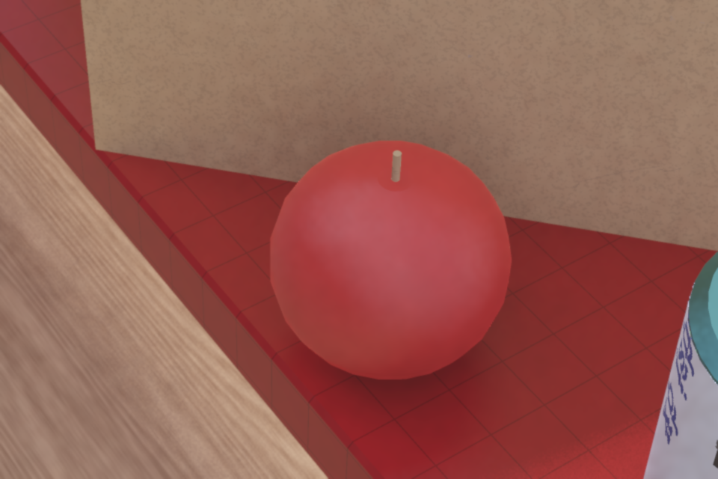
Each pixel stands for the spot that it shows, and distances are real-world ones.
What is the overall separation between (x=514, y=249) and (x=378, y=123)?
63mm

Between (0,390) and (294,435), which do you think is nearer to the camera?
(294,435)

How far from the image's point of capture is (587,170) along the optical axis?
0.57 m

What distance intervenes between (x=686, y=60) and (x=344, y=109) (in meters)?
0.12

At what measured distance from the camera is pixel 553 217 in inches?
23.28

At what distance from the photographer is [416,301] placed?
497 mm

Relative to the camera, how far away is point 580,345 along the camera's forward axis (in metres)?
0.56

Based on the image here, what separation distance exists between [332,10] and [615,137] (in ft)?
0.33

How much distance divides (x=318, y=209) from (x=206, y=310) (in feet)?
0.30

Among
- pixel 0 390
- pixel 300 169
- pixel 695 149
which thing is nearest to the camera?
pixel 695 149

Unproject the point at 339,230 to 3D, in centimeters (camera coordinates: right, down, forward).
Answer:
(-0.6, -0.2, 50.0)

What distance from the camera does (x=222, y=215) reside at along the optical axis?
59.1cm

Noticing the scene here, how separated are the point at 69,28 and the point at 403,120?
15.7cm

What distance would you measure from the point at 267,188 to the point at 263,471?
2.767ft

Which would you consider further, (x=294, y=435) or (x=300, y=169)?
(x=300, y=169)

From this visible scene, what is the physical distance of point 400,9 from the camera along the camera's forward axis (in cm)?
54.1

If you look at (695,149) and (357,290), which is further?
(695,149)

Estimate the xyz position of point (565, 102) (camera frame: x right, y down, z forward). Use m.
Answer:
(0.066, -0.044, 0.555)

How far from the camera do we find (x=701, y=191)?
0.57 m

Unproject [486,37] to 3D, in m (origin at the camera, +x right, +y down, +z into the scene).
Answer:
(0.040, -0.063, 0.543)

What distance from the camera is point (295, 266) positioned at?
50.8cm

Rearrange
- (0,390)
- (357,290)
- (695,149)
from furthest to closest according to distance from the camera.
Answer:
(0,390)
(695,149)
(357,290)

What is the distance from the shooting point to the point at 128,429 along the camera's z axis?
1.44 meters
